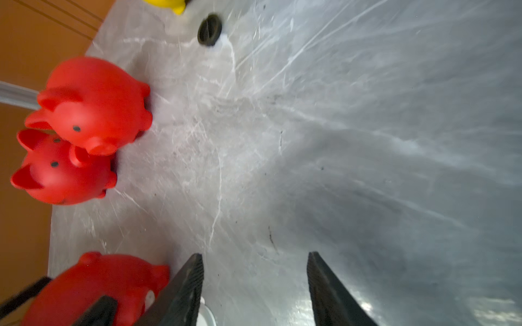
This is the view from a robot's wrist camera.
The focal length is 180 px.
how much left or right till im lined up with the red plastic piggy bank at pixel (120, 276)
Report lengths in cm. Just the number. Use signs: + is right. -12.6
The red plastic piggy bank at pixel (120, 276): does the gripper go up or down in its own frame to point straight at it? down
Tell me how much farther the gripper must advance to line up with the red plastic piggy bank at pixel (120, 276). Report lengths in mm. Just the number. 43
